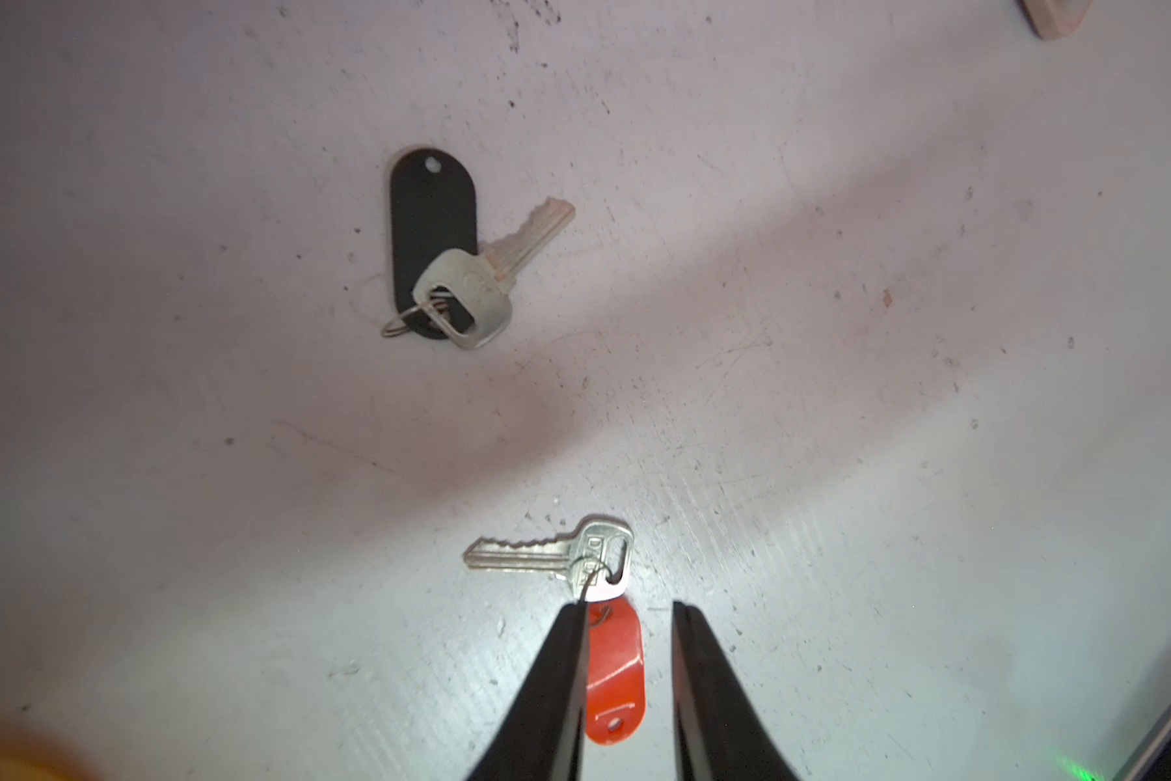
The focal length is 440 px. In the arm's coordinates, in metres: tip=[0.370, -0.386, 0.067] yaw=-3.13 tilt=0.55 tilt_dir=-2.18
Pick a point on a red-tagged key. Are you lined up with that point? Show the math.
Red-tagged key: pixel (614, 666)
Going straight down, the gripper lands at: (574, 544)
Offset right in the picture ≈ 0.014 m
Offset up in the picture ≈ -0.041 m
Picture right, in the arm's axes = (cos(yaw), sin(yaw)) = (cos(-3.13), sin(-3.13)) = (-1.000, -0.012)
Picture up, in the arm's axes = (-sin(yaw), cos(yaw)) = (0.012, -1.000)
Move = offset right × picture right + offset up × picture up = 0.014 × (-1.000, -0.012) + (-0.041) × (0.012, -1.000) = (-0.014, 0.041) m
Goal = tip + move = (0.370, -0.386) + (-0.014, 0.041) = (0.356, -0.345) m
Distance to move = √((-0.014)² + 0.041²) = 0.043 m
Lined up (within 0.02 m)? 0.043 ≥ 0.02, so no
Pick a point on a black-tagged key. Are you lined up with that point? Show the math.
Black-tagged key: pixel (432, 236)
Going straight down, the gripper lands at: (574, 544)
Offset right in the picture ≈ -0.041 m
Offset up in the picture ≈ 0.088 m
Picture right, in the arm's axes = (cos(yaw), sin(yaw)) = (cos(-3.13), sin(-3.13)) = (-1.000, -0.012)
Picture up, in the arm's axes = (-sin(yaw), cos(yaw)) = (0.012, -1.000)
Move = offset right × picture right + offset up × picture up = -0.041 × (-1.000, -0.012) + 0.088 × (0.012, -1.000) = (0.042, -0.088) m
Goal = tip + move = (0.370, -0.386) + (0.042, -0.088) = (0.412, -0.474) m
Distance to move = √(0.042² + (-0.088)²) = 0.098 m
Lined up (within 0.02 m)? 0.098 ≥ 0.02, so no
